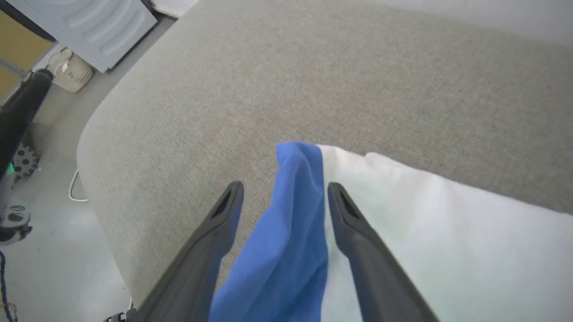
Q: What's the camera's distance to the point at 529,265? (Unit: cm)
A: about 11.3 centimetres
